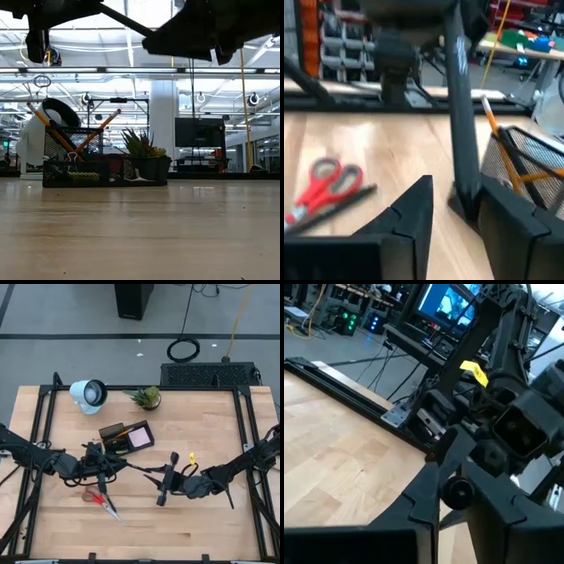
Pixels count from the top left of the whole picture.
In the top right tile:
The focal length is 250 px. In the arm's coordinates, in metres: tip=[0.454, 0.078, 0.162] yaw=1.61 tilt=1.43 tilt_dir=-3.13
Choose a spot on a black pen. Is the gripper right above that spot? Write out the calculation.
Black pen: at (460, 109)
Going straight down, the gripper lands at: (453, 185)
Gap right in the picture: about -0.003 m
Gap up in the picture: about 0.005 m
Picture right, in the arm's axes = (cos(yaw), sin(yaw)) = (cos(1.61), sin(1.61)) = (-0.039, 0.999)
Picture up, in the arm's axes = (-sin(yaw), cos(yaw)) = (-0.999, -0.039)
Move = gap right * picture right + gap up * picture up = -0.003 * (-0.039, 0.999) + 0.005 * (-0.999, -0.039) = (-0.005, -0.003) m
Goal = tip + move = (0.454, 0.078) + (-0.005, -0.003) = (0.449, 0.075) m
Distance to move = sqrt((-0.005)^2 + (-0.003)^2) = 0.006 m
Lined up (within 0.02 m)? 0.006 < 0.02, so yes
